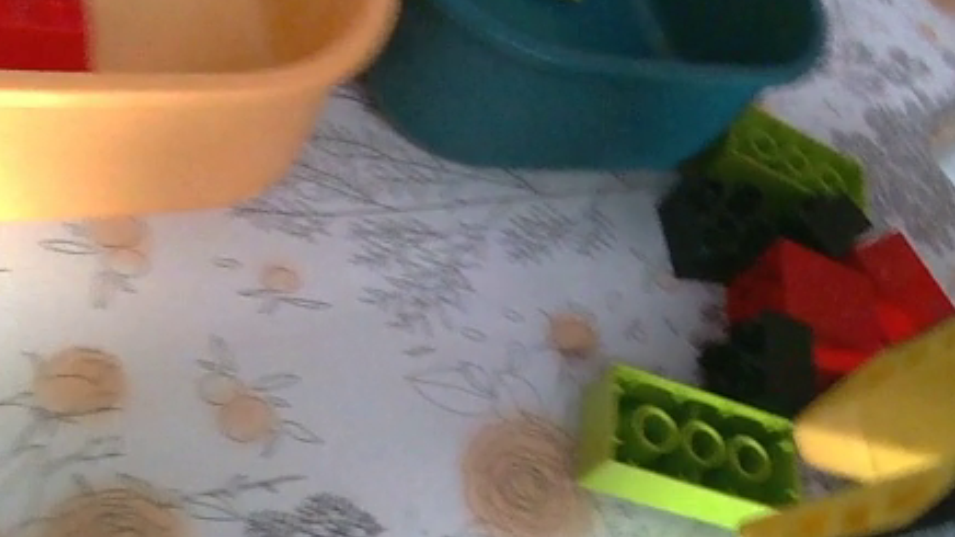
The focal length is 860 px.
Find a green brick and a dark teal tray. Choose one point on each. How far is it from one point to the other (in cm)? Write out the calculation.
Green brick: at (666, 446), depth ≈ 23.8 cm
Dark teal tray: at (500, 73), depth ≈ 23.1 cm
Difference in the image plane ≈ 11.2 cm
Depth difference = 23.8 - 23.1 = 0.7 cm
Distance = sqrt(difference in the image plane^2 + depth difference^2) = sqrt(11.2^2 + 0.7^2) = 11.2 cm
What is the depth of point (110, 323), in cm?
20.9
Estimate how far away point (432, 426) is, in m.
0.233
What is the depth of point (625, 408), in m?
0.248
